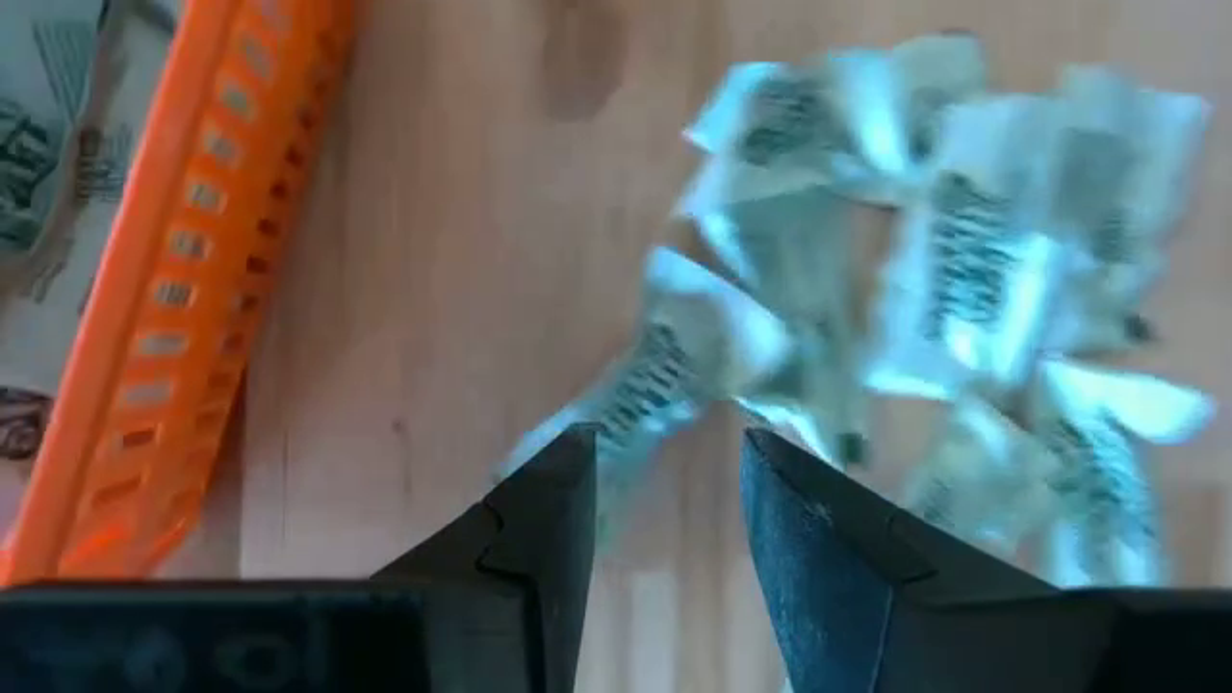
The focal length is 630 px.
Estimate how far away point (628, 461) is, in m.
0.125
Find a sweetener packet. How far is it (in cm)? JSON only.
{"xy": [1130, 126], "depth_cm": 13.3}
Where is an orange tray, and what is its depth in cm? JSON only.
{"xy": [108, 516], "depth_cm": 8.3}
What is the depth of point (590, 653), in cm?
12.7
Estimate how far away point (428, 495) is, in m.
0.125
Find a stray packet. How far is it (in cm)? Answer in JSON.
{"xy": [969, 276], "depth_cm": 12.6}
